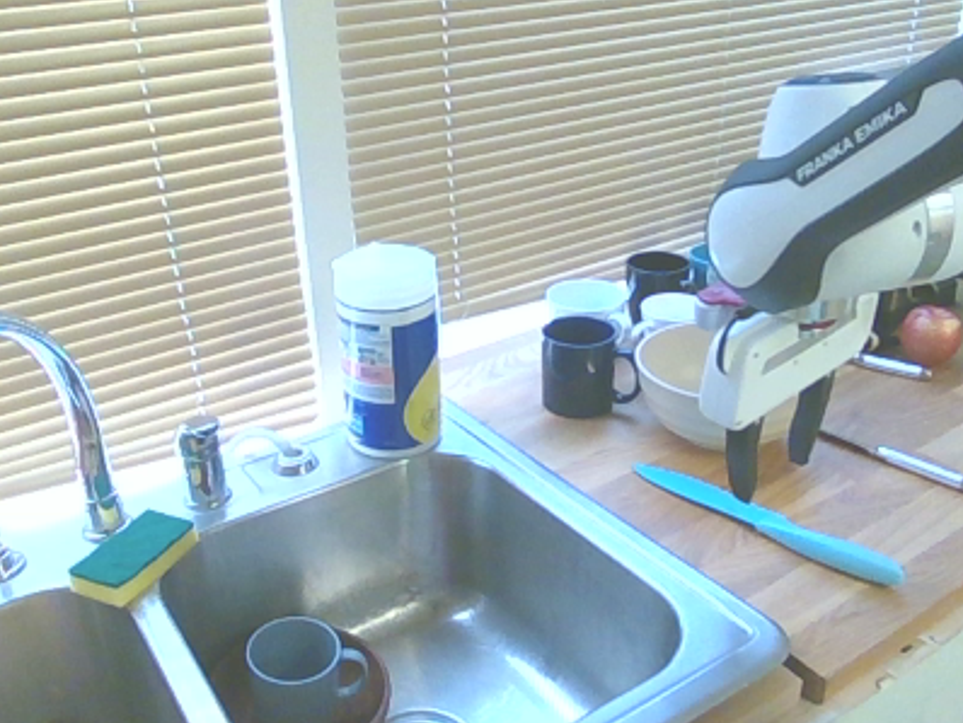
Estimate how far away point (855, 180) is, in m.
0.524
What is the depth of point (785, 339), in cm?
73.6
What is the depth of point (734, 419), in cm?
72.6
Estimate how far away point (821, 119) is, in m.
0.663
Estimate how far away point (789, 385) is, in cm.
76.4
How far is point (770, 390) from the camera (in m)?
0.746
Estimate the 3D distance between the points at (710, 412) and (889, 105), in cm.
30.2
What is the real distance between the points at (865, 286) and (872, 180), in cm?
11.7
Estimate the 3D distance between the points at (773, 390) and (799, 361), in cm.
3.7
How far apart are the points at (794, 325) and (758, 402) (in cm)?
6.6
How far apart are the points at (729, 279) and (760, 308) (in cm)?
2.7
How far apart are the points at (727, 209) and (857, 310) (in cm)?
26.4
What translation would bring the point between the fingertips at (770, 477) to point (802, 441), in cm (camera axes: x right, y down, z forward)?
3.2, -3.0, 1.1
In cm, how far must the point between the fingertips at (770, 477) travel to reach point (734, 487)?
5.0
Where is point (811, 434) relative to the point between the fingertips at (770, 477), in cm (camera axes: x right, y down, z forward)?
3.6, -3.8, 0.1
